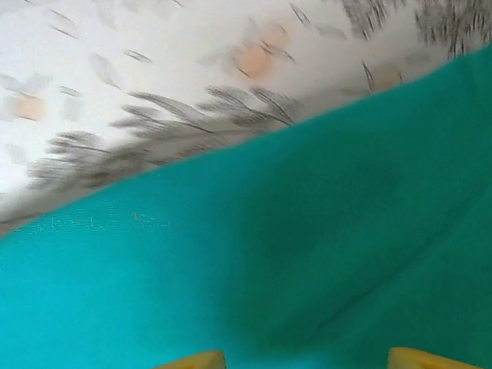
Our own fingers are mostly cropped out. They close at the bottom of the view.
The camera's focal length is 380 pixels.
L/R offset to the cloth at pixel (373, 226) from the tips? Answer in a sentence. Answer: The lateral offset of the cloth at pixel (373, 226) from the gripper fingertips is 1 inch right.
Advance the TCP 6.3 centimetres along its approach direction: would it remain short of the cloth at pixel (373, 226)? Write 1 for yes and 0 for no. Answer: 0
